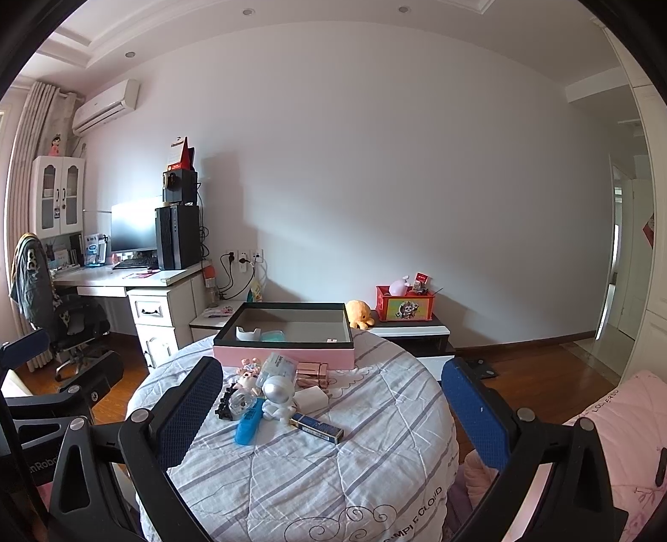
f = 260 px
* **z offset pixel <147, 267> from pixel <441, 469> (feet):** 4
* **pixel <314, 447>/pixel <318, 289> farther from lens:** pixel <318, 289>
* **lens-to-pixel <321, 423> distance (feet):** 1
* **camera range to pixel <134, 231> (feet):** 5
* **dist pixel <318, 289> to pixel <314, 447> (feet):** 5
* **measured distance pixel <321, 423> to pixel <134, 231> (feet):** 6
